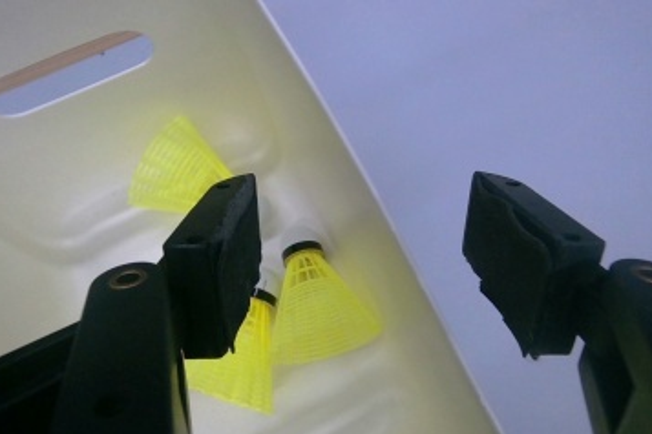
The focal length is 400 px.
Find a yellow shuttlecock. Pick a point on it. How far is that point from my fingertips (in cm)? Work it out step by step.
Where the fingertips would meet: at (353, 201), depth ≈ 10.8 cm
Yellow shuttlecock: at (181, 168), depth ≈ 26.8 cm
Ahead = object depth − fingertip depth = 26.8 − 10.8 = 16.0 cm
Right of the fingertips ≈ -11.0 cm
Down from the fingertips ≈ -3.0 cm
Straight-line distance = √(ahead² + right² + down²) = √(16.0² + (-11.0)² + (-3.0)²) = 19.6 cm
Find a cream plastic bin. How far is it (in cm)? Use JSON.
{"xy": [46, 227], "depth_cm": 25.7}
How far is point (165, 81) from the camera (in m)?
0.224
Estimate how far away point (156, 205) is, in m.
0.270
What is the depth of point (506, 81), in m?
0.311
